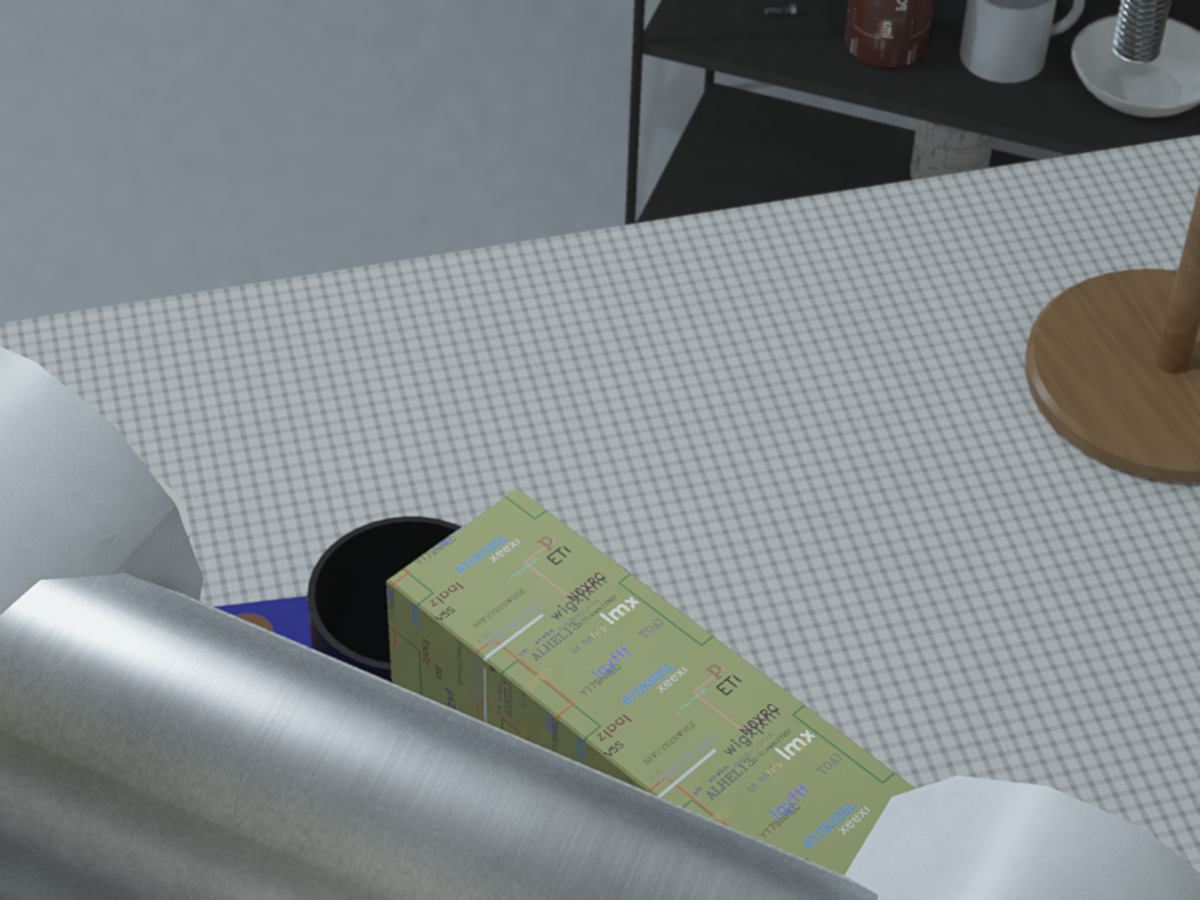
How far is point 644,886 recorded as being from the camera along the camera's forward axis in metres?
0.584

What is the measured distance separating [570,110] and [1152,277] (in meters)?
1.479

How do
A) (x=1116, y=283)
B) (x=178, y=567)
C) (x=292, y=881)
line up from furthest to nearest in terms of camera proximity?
(x=1116, y=283) > (x=178, y=567) > (x=292, y=881)

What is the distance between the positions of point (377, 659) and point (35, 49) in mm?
1816

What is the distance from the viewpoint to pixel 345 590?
3.689 feet

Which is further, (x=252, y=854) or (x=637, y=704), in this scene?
(x=637, y=704)

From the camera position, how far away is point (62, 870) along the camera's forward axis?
0.591 metres

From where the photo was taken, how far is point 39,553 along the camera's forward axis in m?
0.604

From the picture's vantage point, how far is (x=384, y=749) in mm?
593

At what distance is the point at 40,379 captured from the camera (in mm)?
622

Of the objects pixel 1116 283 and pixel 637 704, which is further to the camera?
pixel 1116 283

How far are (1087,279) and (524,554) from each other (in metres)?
0.602

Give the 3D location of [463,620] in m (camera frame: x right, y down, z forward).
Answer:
(-0.043, 0.054, 0.825)

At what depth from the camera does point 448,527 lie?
1.110 m

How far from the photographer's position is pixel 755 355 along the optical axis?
4.392ft

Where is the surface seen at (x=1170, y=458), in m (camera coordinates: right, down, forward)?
(0.278, 0.004, 1.276)

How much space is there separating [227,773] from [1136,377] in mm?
818

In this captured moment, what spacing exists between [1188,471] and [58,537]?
78.4 cm

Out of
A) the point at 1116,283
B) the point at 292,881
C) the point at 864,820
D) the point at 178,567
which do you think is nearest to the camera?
the point at 292,881

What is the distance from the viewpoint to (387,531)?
1.114m

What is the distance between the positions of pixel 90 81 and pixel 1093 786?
6.198 feet

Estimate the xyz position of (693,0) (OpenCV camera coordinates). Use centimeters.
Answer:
(8.9, -42.9, 249.8)
